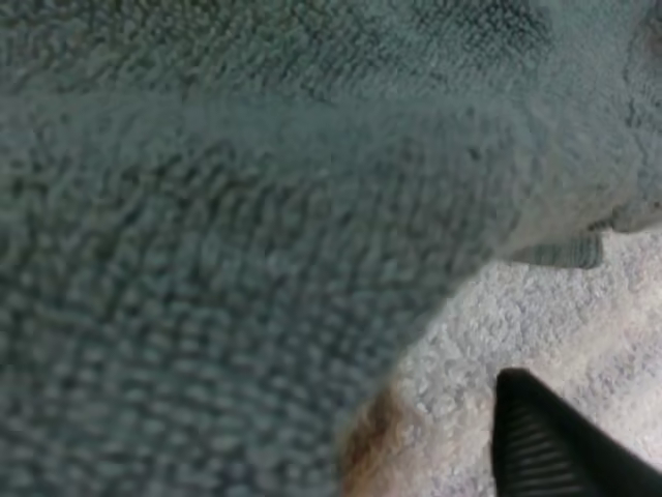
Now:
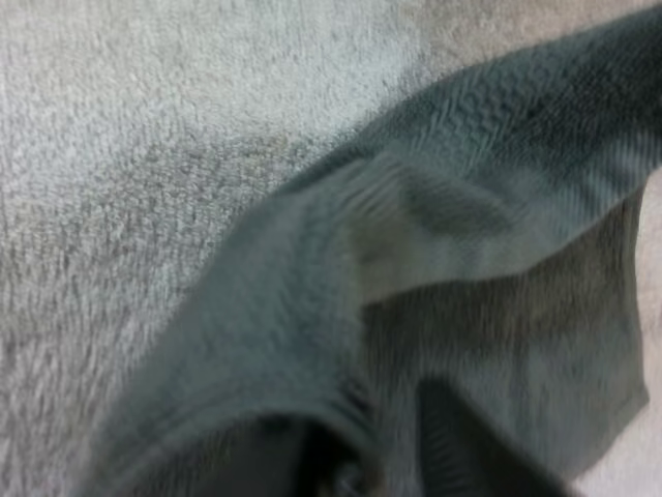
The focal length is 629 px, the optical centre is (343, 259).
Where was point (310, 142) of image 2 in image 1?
out of view
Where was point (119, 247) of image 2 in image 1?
out of view
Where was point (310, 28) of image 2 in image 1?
out of view
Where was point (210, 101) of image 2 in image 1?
out of view
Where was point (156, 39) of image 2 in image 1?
out of view
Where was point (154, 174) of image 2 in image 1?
out of view
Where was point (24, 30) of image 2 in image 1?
out of view
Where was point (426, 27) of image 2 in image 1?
out of view
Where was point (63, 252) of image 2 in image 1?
out of view
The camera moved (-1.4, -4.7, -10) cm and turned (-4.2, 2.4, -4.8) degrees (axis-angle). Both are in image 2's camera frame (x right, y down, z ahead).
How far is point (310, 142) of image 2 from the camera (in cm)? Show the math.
In image 1: out of view, so can't triangulate
Depth ≈ 21.0 cm
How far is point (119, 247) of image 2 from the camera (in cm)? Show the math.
In image 1: out of view, so can't triangulate
Depth ≈ 17.7 cm
